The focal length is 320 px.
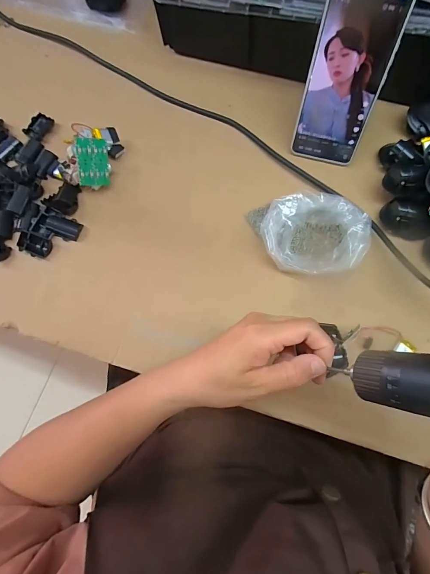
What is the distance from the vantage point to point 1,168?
42.4cm

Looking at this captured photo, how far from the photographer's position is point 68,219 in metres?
0.403

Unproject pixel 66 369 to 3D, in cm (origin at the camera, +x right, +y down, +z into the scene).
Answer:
(-51.0, 28.6, 112.2)

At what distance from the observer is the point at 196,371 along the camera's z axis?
253 millimetres

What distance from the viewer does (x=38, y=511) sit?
27.4cm

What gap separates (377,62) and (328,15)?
0.219ft

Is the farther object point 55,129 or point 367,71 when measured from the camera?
point 55,129

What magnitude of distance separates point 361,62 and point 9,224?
17.42 inches

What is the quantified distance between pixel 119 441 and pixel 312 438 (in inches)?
9.87

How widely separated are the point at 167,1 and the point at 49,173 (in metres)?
0.242

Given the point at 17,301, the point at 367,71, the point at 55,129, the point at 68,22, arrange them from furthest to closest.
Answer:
the point at 68,22, the point at 55,129, the point at 17,301, the point at 367,71

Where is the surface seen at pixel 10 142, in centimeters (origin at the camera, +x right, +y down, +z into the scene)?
(-26.9, -19.0, 43.4)

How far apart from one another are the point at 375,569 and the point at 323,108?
1.401ft

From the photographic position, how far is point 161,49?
18.49 inches

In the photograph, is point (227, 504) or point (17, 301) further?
point (17, 301)

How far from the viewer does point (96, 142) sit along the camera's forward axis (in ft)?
1.249

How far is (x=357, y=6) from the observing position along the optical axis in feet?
0.993

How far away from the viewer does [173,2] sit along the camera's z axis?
0.353 meters

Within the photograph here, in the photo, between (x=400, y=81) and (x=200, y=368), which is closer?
(x=200, y=368)

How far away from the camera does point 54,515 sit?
0.918 ft

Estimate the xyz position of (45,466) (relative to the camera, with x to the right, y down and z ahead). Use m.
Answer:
(-0.150, 0.159, 0.289)

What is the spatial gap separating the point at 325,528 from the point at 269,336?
0.482ft

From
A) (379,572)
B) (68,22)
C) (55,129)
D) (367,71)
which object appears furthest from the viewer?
(68,22)
